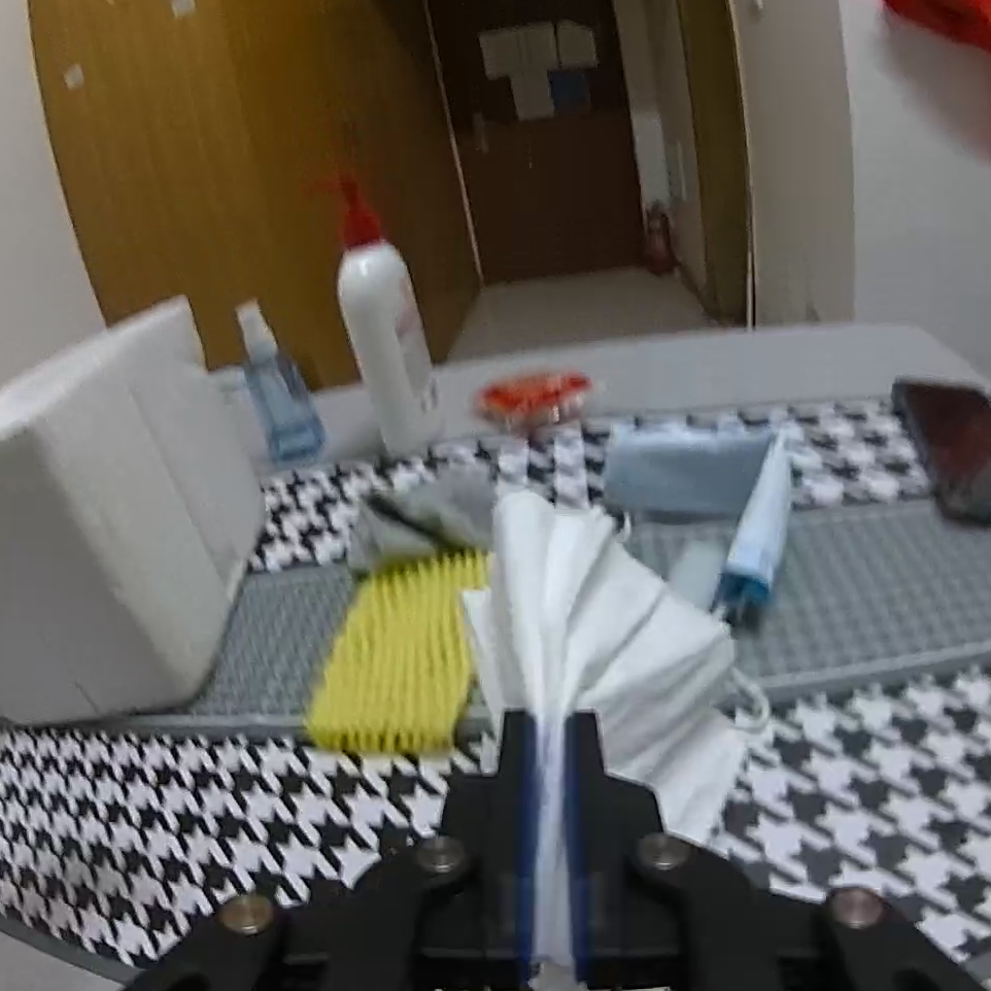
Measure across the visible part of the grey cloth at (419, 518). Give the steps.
Physical size ≈ 3.7 cm
Edge pixels: (414, 488), (427, 558)
Size in the image = √((427 - 414)² + (558 - 488)²) = 71 px
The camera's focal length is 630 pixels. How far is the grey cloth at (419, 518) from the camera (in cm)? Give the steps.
Depth = focal length × physical size / size in the image = 630 × 3.7 / 71 = 32.8 cm
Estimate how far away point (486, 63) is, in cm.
275.1
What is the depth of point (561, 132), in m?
3.025
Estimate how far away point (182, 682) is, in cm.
26.3
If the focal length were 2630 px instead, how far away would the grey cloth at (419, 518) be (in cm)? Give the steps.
Depth = focal length × physical size / size in the image = 2630 × 3.7 / 71 = 137.1 cm
